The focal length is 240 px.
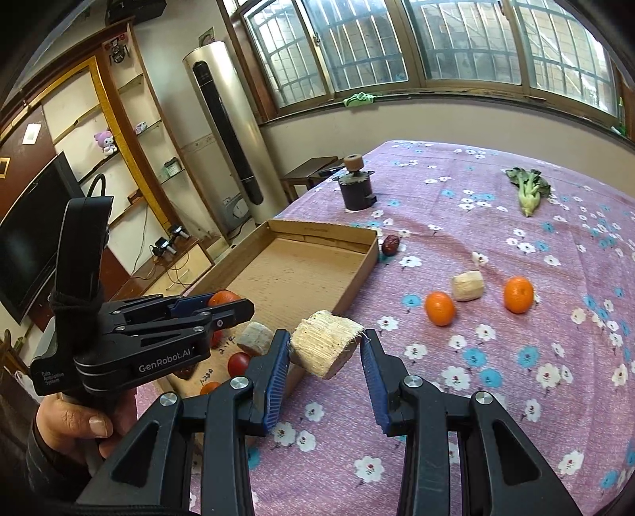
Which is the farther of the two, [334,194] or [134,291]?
[134,291]

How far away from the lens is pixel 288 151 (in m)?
1.88

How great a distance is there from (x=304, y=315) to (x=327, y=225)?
0.13m

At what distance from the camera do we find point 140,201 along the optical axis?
150.4 cm

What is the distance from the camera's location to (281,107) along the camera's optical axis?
5.662ft

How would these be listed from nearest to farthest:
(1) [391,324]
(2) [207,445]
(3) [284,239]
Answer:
(2) [207,445] → (1) [391,324] → (3) [284,239]

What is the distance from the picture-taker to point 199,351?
12.4 centimetres

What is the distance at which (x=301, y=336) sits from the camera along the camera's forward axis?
111 millimetres

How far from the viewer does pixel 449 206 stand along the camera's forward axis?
0.35 meters

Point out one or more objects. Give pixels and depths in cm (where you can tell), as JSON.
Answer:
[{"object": "red date", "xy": [391, 244], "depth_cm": 30.7}, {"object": "leafy green vegetable", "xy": [528, 191]}, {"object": "pale sugarcane chunk", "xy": [326, 346], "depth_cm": 10.5}]

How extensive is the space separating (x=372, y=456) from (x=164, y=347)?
0.17 m

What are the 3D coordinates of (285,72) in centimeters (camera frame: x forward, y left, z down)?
(154.3, 33.1, -172.0)

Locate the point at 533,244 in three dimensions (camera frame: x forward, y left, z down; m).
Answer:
(0.243, -0.289, -0.039)

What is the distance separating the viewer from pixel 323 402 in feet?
0.65

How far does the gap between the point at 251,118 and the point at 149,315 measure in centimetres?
196.3

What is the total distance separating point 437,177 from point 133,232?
213.4 centimetres

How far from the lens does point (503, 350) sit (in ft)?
0.57

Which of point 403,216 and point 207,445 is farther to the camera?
point 403,216
